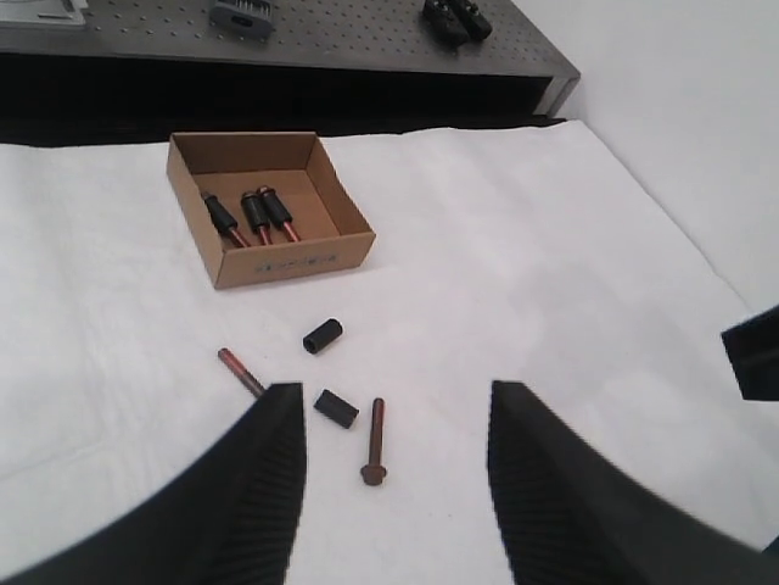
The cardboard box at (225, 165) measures 16.0 cm across.
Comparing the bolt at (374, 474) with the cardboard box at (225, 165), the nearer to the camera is the bolt.
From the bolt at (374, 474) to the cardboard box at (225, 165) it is 34.2 cm.
